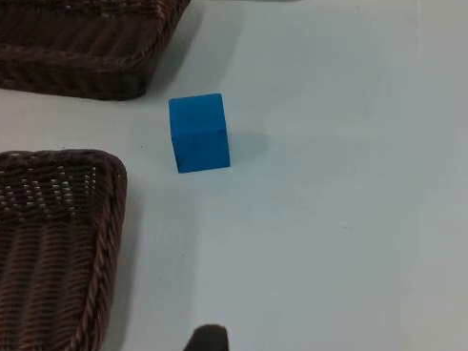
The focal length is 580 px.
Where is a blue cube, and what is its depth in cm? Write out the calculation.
Pixel: (200, 133)
Opposite edges: (194, 96), (203, 169)
Span in the image = sqrt((203 - 194)**2 + (169 - 96)**2) = 74 px
True span ~ 6.6 cm
Distance from the camera = focal length * true span / span in the image = 580 * 6.6 / 74 = 51.7 cm
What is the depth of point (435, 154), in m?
0.536
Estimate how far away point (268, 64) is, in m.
0.637
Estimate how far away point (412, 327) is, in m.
0.425
